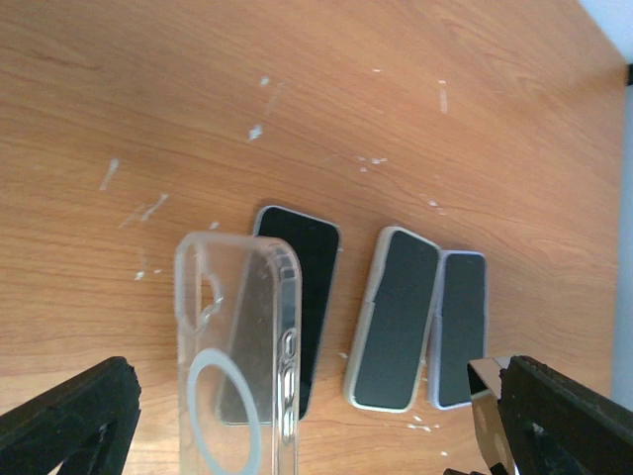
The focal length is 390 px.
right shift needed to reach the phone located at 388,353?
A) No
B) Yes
B)

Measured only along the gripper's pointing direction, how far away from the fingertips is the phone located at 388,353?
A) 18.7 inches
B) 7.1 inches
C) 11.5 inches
B)

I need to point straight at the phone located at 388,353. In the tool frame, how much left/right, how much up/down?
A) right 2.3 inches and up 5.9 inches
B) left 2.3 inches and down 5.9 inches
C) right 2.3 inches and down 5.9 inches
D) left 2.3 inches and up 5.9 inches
C)

